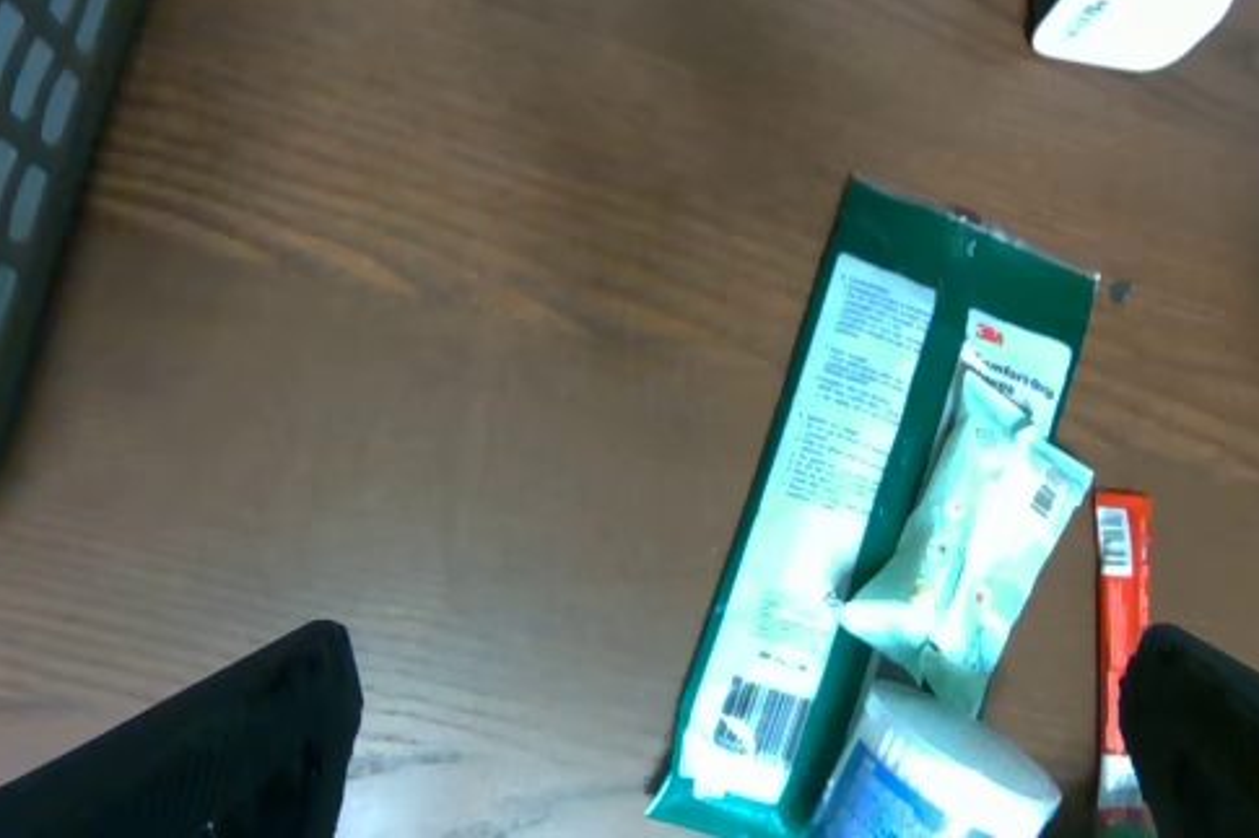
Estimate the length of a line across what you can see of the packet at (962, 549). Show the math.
Actual size ~ 12.8 cm
Edge pixels: (905, 668), (1027, 415)
Size in the image = sqrt((1027 - 905)**2 + (668 - 415)**2) = 281 px
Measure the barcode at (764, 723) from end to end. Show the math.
Actual size ~ 3.4 cm
Edge pixels: (723, 710), (797, 734)
Size in the image = sqrt((797 - 723)**2 + (734 - 710)**2) = 78 px
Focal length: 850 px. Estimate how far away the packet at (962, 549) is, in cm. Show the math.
Depth = focal length * actual size / size in the image = 850 * 12.8 / 281 = 38.7 cm
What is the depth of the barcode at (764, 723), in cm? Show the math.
Depth = focal length * actual size / size in the image = 850 * 3.4 / 78 = 37.1 cm
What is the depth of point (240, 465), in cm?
33.9
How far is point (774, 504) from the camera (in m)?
0.376
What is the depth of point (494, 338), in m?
0.368
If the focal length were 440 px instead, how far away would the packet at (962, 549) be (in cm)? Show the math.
Depth = focal length * actual size / size in the image = 440 * 12.8 / 281 = 20.0 cm
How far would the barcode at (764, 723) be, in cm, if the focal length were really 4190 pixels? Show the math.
Depth = focal length * actual size / size in the image = 4190 * 3.4 / 78 = 182.6 cm
